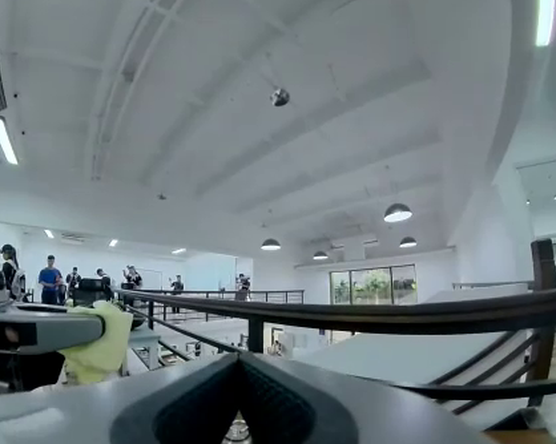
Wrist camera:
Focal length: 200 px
### Find the distance between pixel <168, 378> and the camera.
0.2 ft

### What's the distance to pixel <154, 81> from the camera position?
7.1 ft

### Ranking pixel <140, 230> and pixel <206, 96> by distance from the camera, which comes out farther?
pixel <140, 230>

### Depth of pixel <358, 83> from the viewer?
8.9 ft

